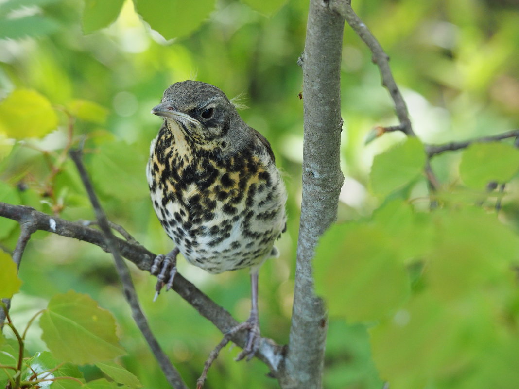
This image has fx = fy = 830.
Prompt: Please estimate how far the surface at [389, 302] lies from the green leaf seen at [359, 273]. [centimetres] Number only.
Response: 1.8

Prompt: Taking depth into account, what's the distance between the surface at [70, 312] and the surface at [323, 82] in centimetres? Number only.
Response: 18.3

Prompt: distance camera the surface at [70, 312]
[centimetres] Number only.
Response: 43.6

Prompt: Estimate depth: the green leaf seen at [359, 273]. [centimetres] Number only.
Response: 36.2

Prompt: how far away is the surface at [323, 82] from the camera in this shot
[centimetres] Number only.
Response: 45.7

